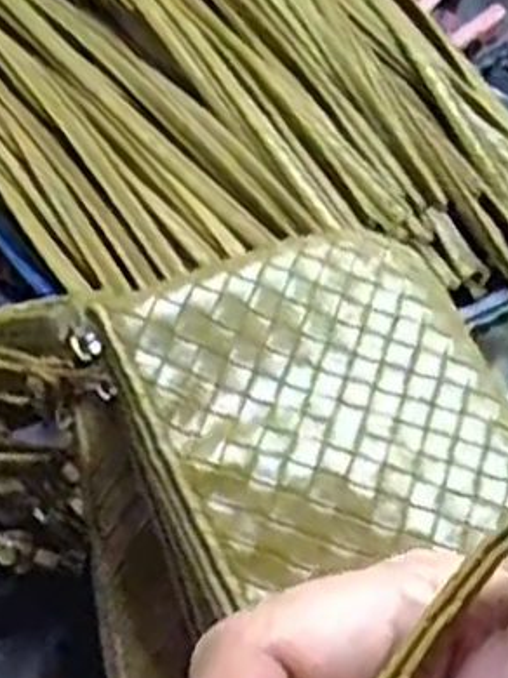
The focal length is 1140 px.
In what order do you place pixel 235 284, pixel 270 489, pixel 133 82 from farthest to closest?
pixel 133 82, pixel 235 284, pixel 270 489

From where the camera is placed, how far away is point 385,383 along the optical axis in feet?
1.114

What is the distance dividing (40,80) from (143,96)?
66 millimetres

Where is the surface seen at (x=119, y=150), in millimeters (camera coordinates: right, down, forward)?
(-68, -95, 577)

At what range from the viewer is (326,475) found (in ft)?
1.030

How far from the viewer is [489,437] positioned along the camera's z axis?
0.327m

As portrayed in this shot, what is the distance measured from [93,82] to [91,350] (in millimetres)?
305

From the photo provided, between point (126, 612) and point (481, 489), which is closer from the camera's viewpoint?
point (481, 489)

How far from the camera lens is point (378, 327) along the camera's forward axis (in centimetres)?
34.9

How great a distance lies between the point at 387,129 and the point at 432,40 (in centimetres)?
11.3

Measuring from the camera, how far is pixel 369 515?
0.310 m

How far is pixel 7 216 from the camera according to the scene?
1.914 ft

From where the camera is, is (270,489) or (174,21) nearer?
(270,489)

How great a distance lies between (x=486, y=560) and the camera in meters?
0.162

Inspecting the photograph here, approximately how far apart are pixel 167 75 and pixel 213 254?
0.388 ft

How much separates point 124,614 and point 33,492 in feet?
0.249

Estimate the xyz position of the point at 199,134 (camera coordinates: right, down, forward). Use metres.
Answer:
(-0.027, -0.101, 0.569)

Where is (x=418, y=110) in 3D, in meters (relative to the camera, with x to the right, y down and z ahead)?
(0.083, -0.115, 0.574)

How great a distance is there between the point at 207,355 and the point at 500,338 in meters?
0.250

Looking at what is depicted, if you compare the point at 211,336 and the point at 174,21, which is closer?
the point at 211,336

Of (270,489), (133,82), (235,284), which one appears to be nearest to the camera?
(270,489)

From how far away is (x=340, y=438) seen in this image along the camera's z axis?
1.061 ft

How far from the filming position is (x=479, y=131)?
22.53 inches
